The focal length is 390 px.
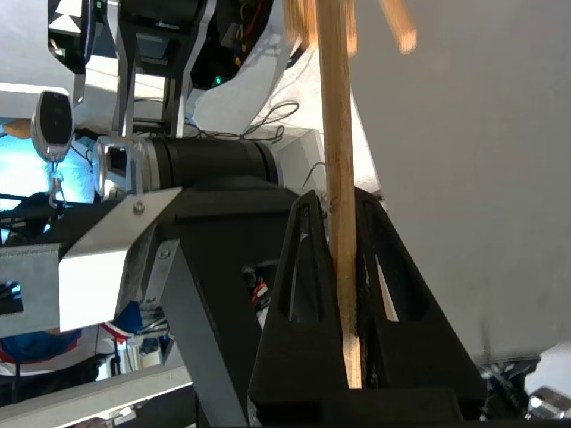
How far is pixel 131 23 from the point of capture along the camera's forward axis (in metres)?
0.675

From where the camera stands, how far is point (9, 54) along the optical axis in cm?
65.5

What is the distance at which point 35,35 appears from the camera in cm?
62.9

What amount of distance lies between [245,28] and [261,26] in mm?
50

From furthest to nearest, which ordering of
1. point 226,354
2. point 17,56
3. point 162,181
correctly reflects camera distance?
1. point 17,56
2. point 162,181
3. point 226,354

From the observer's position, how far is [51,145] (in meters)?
0.345

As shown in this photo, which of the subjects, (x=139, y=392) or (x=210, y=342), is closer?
(x=210, y=342)

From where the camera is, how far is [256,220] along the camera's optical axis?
41.2 centimetres

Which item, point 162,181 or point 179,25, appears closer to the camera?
point 162,181

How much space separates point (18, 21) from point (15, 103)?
0.721ft

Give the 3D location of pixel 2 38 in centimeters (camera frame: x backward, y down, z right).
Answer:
(-62.3, -27.5, -44.3)

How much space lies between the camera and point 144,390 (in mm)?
909

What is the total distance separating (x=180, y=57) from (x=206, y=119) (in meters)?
0.243

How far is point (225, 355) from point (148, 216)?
0.488ft

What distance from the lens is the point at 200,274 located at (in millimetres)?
348

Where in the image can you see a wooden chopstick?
(339,178)

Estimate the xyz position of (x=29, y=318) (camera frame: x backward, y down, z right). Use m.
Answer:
(-0.375, 0.100, -0.244)

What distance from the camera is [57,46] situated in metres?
0.685
